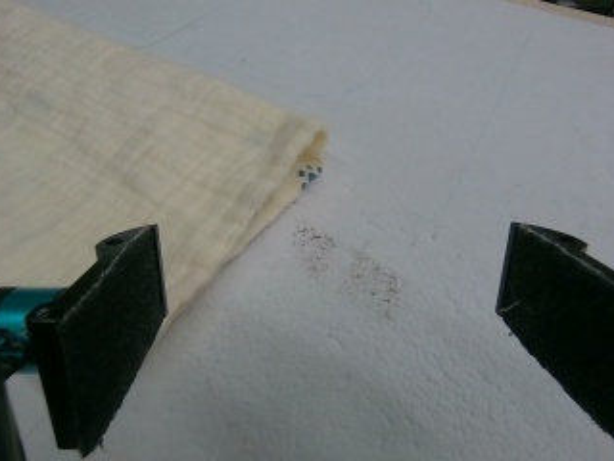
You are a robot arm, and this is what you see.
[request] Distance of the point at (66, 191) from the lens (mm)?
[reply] 181
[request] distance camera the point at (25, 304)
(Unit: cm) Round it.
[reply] 7
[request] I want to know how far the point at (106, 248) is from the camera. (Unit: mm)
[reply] 86
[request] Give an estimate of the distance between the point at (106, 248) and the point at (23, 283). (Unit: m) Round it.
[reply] 0.09
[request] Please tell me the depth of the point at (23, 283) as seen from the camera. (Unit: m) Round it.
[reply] 0.15
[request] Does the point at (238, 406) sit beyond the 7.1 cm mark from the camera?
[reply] yes
